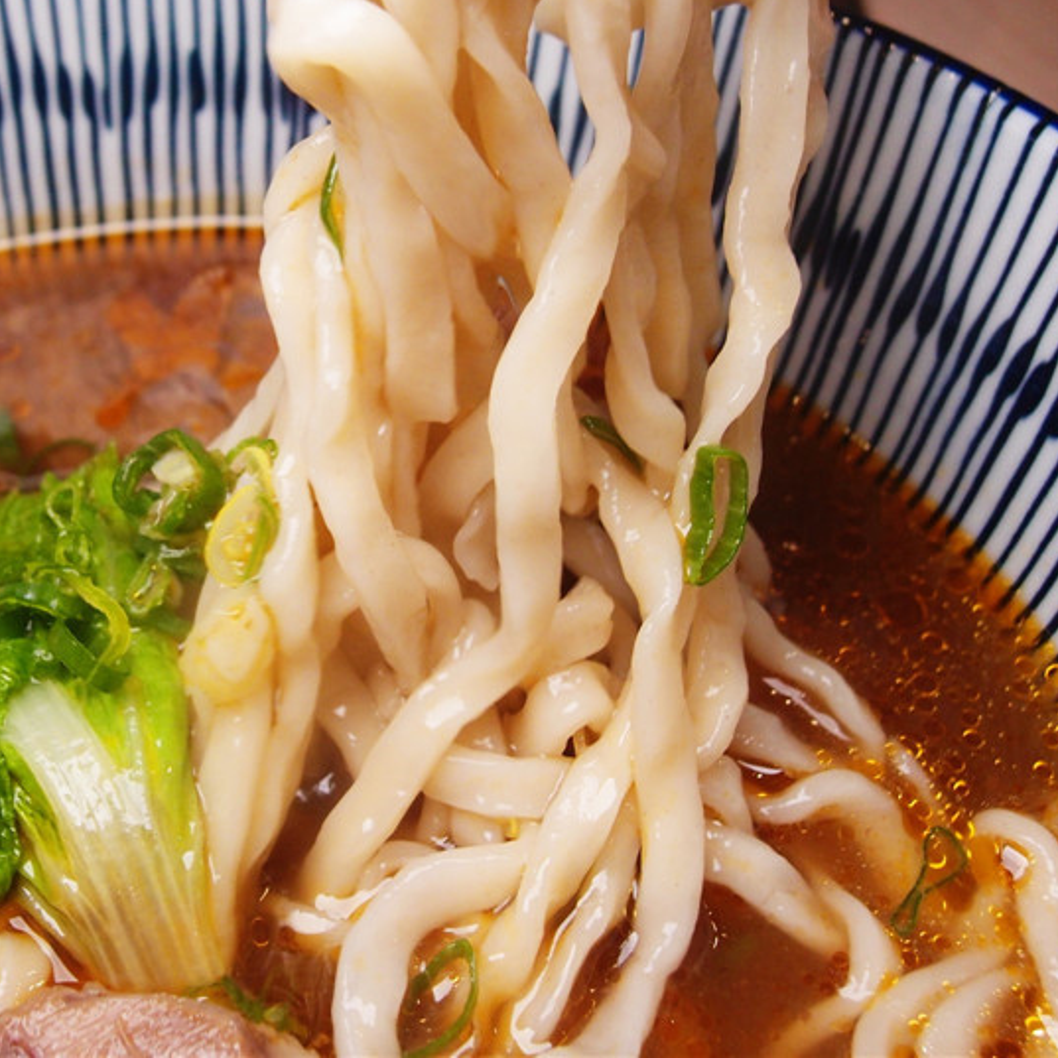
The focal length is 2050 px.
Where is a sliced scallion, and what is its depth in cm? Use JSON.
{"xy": [704, 519], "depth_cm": 26.2}
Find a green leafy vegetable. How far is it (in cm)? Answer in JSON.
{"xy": [32, 704], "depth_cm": 27.2}
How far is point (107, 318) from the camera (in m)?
0.358
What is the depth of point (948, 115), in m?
0.299
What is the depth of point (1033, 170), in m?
0.290
